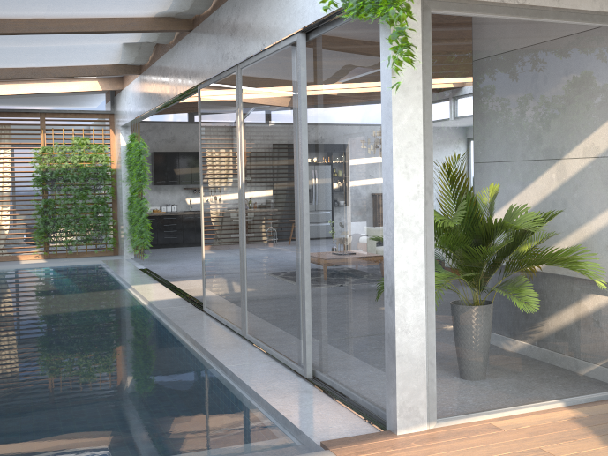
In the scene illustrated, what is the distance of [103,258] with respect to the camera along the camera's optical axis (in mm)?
16772

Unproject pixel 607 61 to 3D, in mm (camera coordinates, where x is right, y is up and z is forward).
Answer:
(2081, 1144, 5211)

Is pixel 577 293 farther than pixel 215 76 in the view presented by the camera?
No

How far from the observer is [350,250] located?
5531mm

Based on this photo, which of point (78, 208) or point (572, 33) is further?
point (78, 208)

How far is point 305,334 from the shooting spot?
622cm

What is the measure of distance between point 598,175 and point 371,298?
1.77 m

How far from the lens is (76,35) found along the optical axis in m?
10.2

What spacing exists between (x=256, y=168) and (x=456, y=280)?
9.73 feet

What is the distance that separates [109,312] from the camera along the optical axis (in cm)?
1014

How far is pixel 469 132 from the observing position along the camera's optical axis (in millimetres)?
4866

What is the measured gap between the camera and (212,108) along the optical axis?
8.89 m

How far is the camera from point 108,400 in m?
6.06

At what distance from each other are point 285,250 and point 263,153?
1.01 m

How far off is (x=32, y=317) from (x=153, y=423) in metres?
5.03

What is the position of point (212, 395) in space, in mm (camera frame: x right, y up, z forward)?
(-698, -1283, 6101)

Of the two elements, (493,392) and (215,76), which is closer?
(493,392)

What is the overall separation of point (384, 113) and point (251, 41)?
2.95 meters

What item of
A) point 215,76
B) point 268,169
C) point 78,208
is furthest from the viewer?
point 78,208

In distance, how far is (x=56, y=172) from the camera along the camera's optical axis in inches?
660

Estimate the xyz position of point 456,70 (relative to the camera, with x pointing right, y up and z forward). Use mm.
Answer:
(953, 987, 4812)

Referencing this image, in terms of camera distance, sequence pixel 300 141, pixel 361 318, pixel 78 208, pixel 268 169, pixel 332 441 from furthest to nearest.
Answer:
pixel 78 208 > pixel 268 169 > pixel 300 141 > pixel 361 318 > pixel 332 441

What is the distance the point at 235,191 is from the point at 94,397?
106 inches
